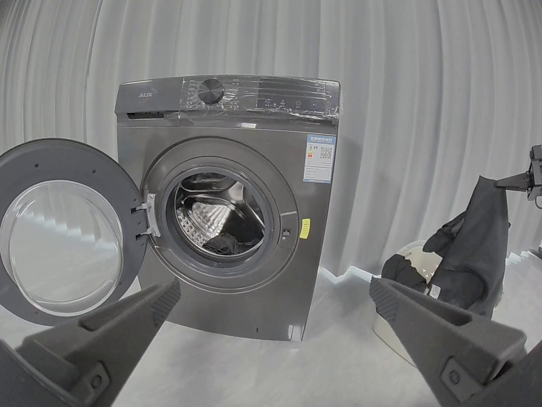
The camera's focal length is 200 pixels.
What would the white label near (321,147) measure tip to tip? Reply in plain English. Answer: Approximately 110 millimetres.
Of the white label near (321,147) and the machine near (214,199), which one is farther from the camera? Reply in plain English. Answer: The more distant is the machine.
The white label near (321,147) and the machine near (214,199): distance? Reply in plain English. Answer: It's about 517 millimetres.
